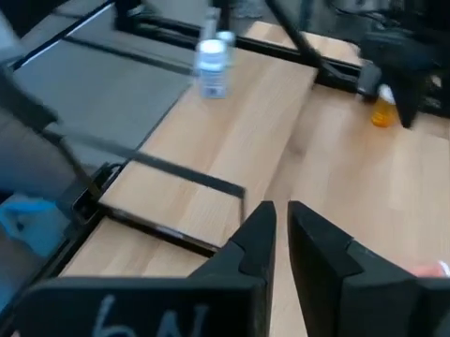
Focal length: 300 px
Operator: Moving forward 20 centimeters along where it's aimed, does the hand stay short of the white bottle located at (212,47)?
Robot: yes
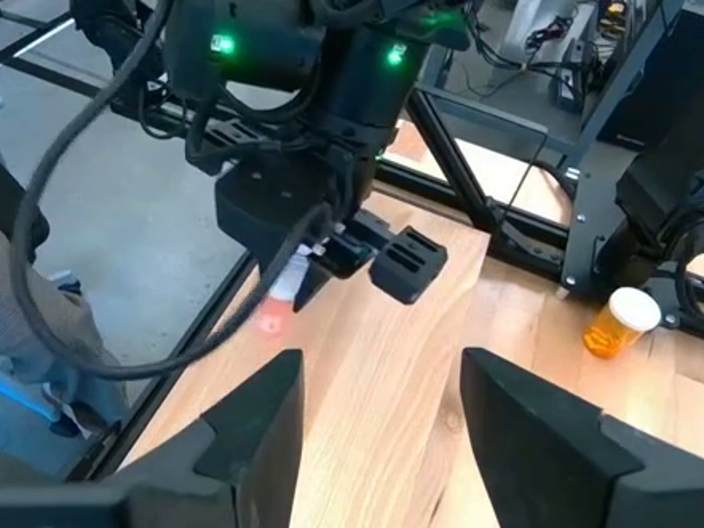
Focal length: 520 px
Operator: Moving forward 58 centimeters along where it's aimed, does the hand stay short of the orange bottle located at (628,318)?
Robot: no
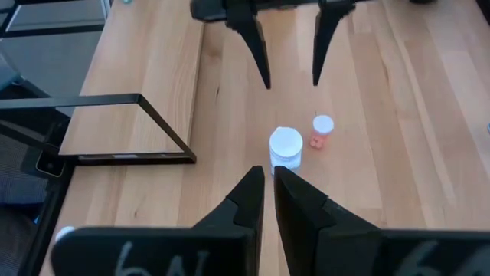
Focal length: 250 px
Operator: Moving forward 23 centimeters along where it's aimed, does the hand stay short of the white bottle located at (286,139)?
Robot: no
